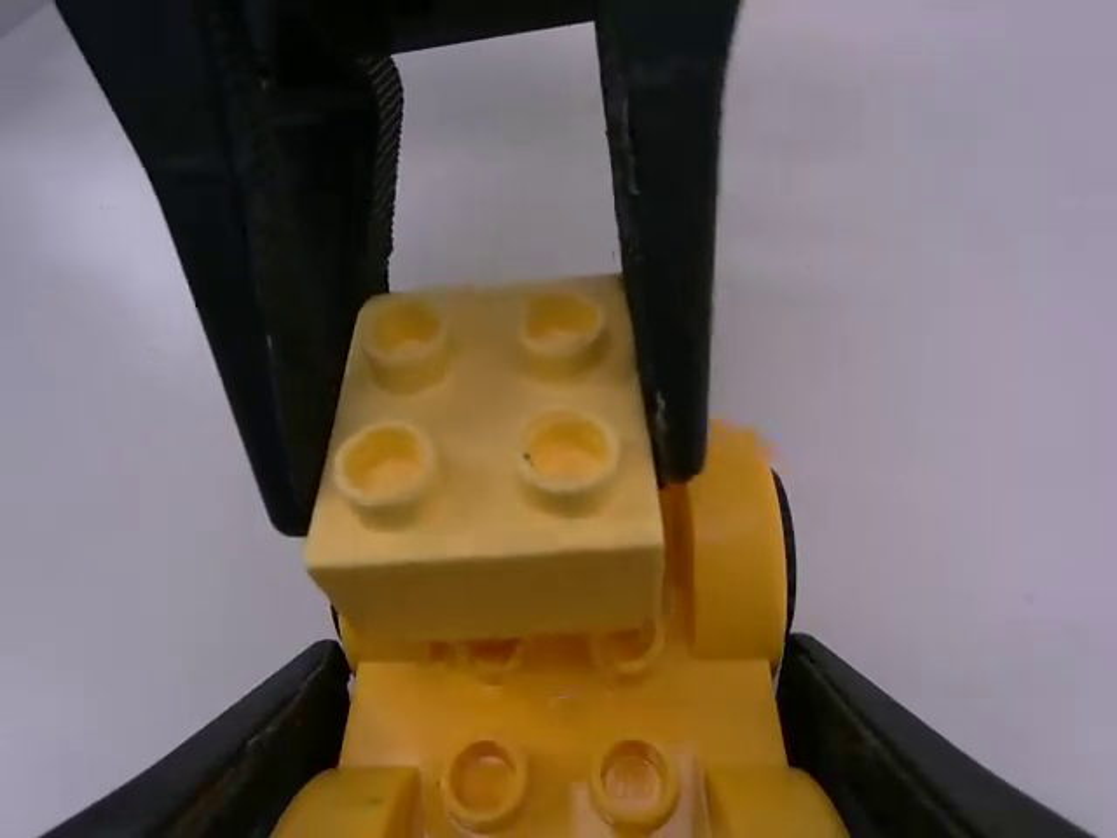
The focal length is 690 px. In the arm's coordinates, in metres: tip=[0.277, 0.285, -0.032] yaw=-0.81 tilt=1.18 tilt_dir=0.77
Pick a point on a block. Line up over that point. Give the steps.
Block: pixel (486, 507)
Spot straight below the gripper: (565, 678)
Error right in the picture ≈ -0.004 m
Error up in the picture ≈ 0.000 m
Picture right, in the arm's axes = (cos(yaw), sin(yaw)) = (cos(-0.81), sin(-0.81)) = (0.689, -0.724)
Picture up, in the arm's axes = (-sin(yaw), cos(yaw)) = (0.724, 0.689)
Move = error right × picture right + error up × picture up = -0.004 × (0.689, -0.724) + 0.000 × (0.724, 0.689) = (-0.003, 0.003) m
New position = tip + move = (0.277, 0.285) + (-0.003, 0.003) = (0.274, 0.288) m
Length of the move = √((-0.003)² + 0.003²) = 0.004 m
Lined up before the move (within 0.02 m)? 0.004 < 0.02, so yes
